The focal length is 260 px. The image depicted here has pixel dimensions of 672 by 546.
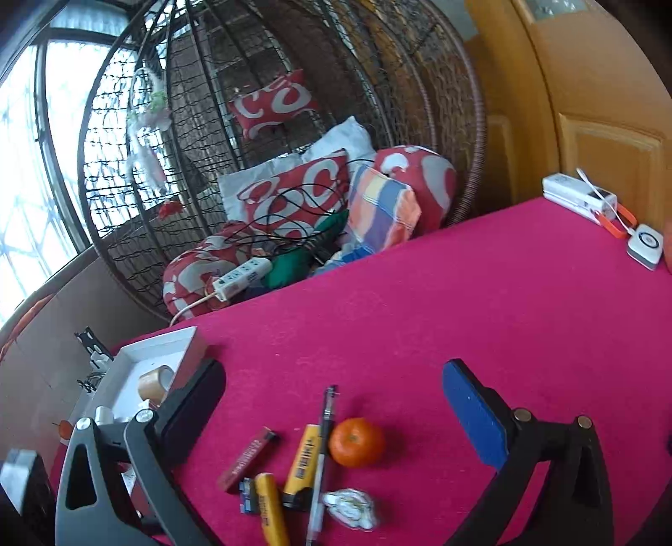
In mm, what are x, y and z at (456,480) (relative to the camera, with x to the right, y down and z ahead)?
(84, 136, 125)

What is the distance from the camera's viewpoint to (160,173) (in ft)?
1.75

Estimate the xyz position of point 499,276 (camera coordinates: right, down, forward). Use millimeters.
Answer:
(196, -7, 262)

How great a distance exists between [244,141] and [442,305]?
953 millimetres

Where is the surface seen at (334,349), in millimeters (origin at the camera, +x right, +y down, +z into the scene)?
(0, 74, 281)

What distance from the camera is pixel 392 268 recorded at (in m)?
0.36

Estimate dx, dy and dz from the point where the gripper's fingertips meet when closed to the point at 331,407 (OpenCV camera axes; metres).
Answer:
(-0.003, 0.067, 0.069)

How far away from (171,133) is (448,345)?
1.00 meters

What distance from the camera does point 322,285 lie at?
15.71 inches

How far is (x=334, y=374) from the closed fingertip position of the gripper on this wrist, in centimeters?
13.5

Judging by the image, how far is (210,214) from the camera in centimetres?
82.8

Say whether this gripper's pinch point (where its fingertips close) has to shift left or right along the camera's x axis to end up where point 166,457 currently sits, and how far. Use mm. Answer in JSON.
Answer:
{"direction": "left", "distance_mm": 54}

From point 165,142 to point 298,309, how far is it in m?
0.81

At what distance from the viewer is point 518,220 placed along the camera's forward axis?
0.33m

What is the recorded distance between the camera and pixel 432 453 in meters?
0.15

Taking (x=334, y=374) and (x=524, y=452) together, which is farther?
(x=334, y=374)

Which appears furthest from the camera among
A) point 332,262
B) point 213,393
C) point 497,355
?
point 332,262

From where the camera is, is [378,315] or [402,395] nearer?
[402,395]

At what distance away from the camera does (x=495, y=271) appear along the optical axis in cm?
27.2

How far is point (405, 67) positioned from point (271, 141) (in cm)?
58.3

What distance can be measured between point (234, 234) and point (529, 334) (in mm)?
729

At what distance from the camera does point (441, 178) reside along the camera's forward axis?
375mm

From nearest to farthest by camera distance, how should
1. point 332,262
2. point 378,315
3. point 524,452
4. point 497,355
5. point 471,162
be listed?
1. point 524,452
2. point 497,355
3. point 378,315
4. point 471,162
5. point 332,262

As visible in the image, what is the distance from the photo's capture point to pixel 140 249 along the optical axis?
0.58 m

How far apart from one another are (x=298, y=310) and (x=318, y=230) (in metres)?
0.32

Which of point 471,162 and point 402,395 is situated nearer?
point 402,395

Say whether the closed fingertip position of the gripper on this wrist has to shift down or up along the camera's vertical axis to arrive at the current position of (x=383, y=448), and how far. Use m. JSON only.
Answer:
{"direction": "down", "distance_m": 0.083}
